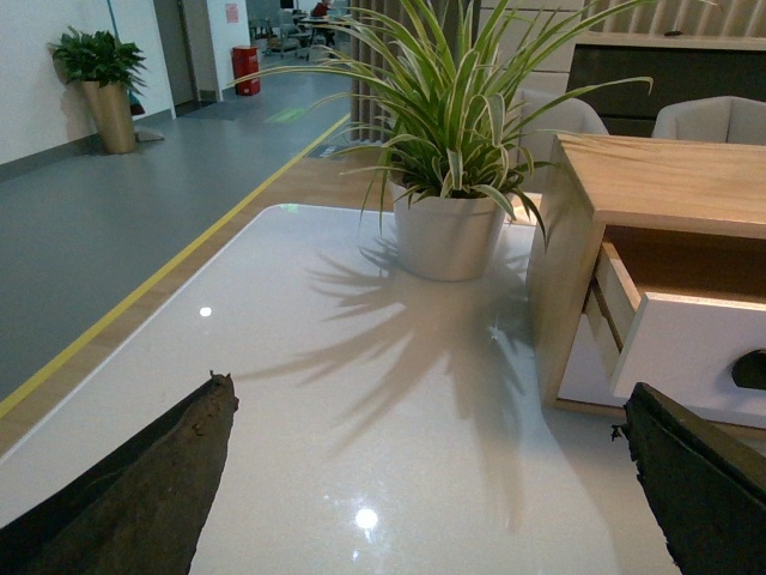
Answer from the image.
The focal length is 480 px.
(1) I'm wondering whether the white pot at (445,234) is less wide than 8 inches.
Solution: Yes.
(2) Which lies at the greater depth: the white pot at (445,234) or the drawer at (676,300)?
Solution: The white pot.
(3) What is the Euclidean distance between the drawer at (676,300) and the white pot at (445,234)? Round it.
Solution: Around 37 centimeters.
